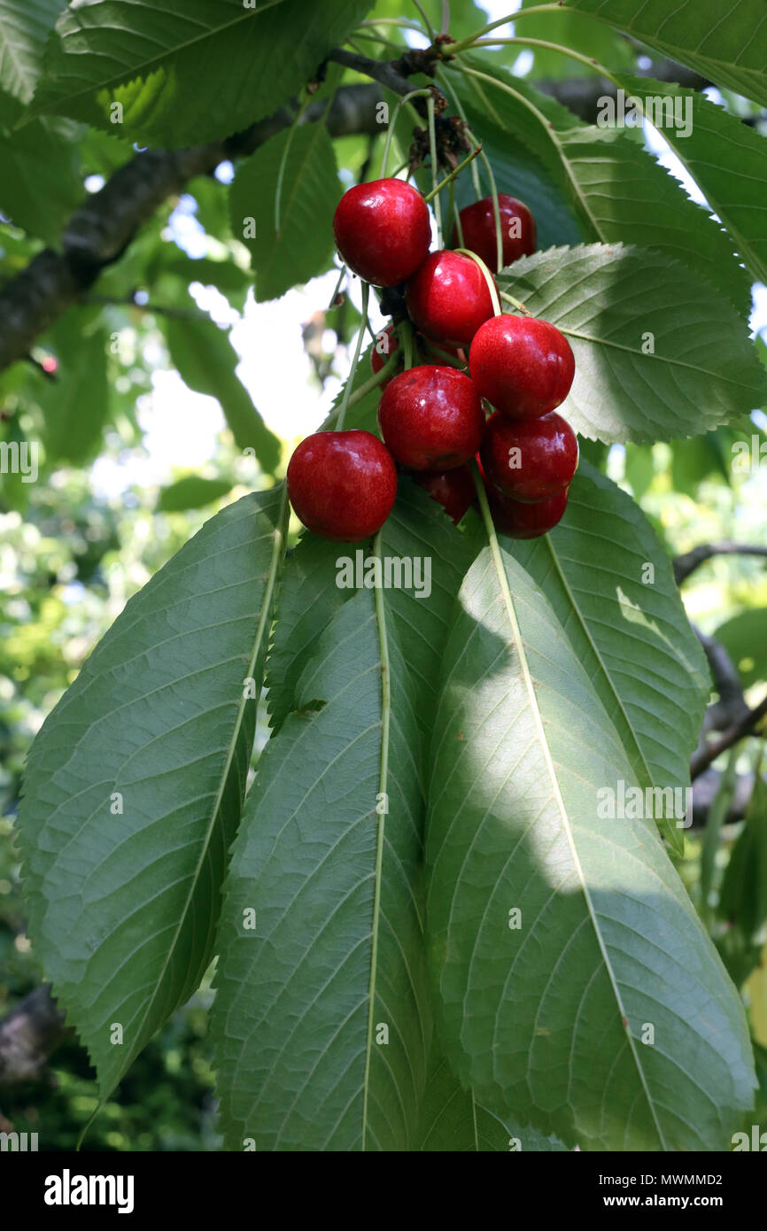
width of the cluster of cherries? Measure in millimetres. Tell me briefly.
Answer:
In reality, the cluster of cherries is 60 millimeters wide.
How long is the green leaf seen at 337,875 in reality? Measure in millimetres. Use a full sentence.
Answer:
The longest side of the green leaf seen at 337,875 is approximately 133 millimeters.
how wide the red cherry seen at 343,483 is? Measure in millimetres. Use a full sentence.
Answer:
The red cherry seen at 343,483 has a width of 23 millimeters.
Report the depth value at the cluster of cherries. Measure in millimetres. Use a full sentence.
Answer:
The scene depth at the cluster of cherries is 291 millimeters.
